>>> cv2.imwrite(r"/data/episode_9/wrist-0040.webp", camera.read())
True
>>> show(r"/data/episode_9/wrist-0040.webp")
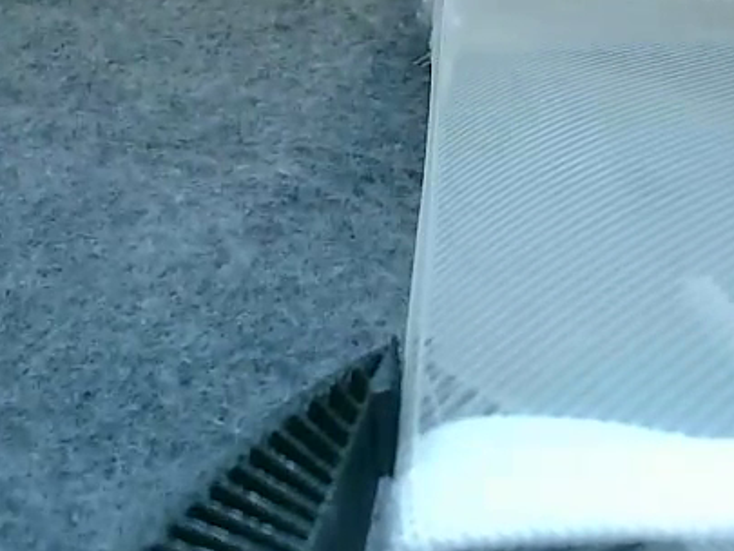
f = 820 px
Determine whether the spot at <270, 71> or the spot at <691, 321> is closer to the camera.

The spot at <691, 321>.

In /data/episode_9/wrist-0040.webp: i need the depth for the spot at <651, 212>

~0.209 metres.

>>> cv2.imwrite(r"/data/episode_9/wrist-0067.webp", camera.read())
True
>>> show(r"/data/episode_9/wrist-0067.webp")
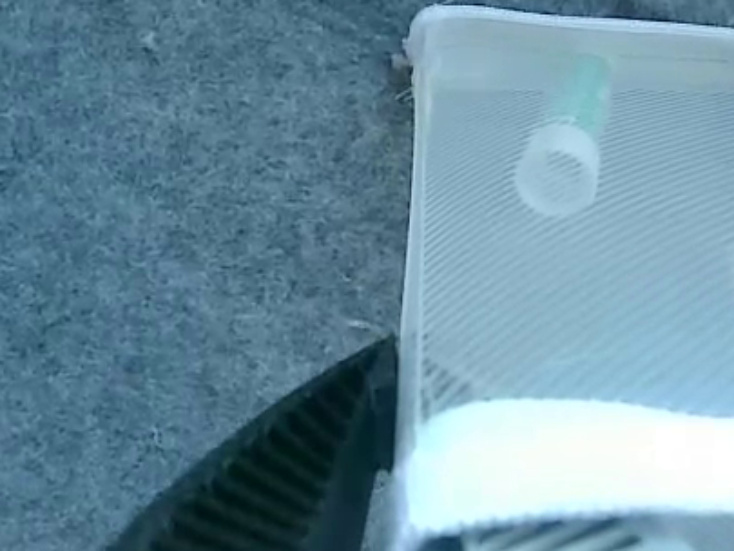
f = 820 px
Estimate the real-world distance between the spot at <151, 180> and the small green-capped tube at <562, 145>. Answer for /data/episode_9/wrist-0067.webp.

~0.134 metres.

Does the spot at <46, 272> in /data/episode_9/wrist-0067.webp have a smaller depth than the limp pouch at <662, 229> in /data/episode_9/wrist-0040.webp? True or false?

False.

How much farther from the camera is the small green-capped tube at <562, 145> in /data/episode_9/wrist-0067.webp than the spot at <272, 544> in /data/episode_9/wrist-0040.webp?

0.159 metres.

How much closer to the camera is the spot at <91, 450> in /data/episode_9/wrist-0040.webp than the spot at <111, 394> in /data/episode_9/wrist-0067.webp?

0.058 metres.

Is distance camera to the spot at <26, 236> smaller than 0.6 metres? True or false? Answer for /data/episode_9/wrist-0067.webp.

True.

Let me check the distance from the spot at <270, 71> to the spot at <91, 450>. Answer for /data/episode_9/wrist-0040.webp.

~0.135 metres.

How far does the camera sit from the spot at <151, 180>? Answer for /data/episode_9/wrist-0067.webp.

~0.275 metres.

